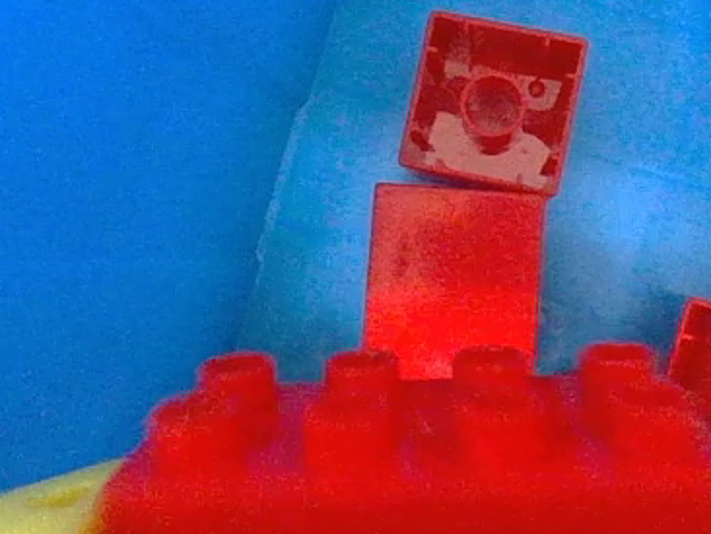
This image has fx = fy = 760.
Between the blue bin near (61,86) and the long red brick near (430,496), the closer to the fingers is the long red brick.
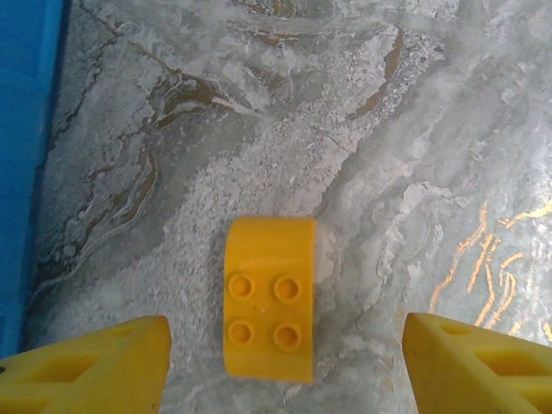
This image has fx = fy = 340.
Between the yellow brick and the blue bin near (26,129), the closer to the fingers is the yellow brick.
